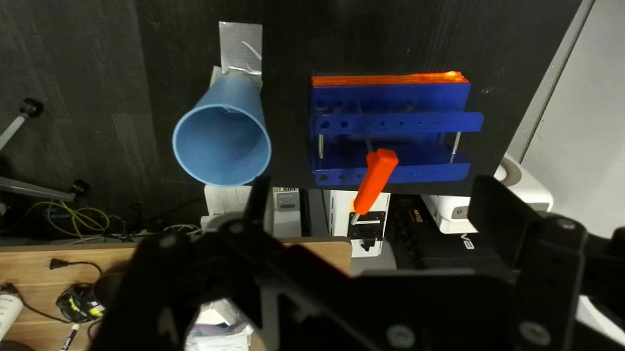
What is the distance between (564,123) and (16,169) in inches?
91.70

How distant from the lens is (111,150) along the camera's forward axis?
1.666m

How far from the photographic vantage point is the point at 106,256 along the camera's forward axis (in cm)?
106.9

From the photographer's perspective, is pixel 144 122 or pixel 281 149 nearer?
pixel 281 149

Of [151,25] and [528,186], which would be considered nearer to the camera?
[151,25]

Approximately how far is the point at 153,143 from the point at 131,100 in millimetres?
218

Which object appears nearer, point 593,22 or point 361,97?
point 361,97

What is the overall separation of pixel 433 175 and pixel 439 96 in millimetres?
104

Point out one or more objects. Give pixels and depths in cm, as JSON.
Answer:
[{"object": "dark blue block", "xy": [429, 97], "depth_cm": 46.3}]

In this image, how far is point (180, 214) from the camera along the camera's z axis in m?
1.886

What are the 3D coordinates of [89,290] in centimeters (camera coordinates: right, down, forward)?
(-68.6, 35.1, 109.8)

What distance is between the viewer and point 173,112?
1.586 ft

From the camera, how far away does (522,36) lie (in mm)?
456

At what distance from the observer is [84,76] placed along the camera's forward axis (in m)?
1.460

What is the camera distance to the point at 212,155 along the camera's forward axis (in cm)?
41.8

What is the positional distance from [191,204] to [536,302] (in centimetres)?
190.5

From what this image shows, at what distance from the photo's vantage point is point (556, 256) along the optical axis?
0.299 feet

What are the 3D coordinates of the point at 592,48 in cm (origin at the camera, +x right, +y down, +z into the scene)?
(90.8, -41.9, 116.8)
